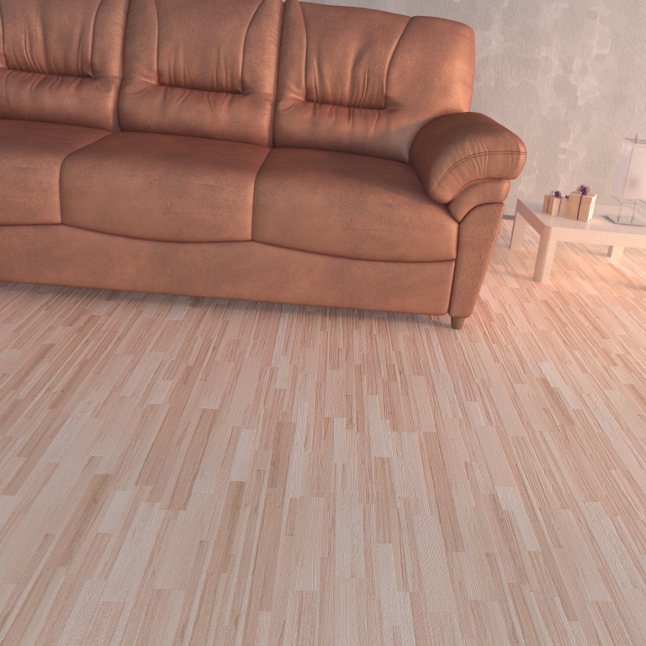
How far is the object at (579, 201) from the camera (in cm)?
316.6
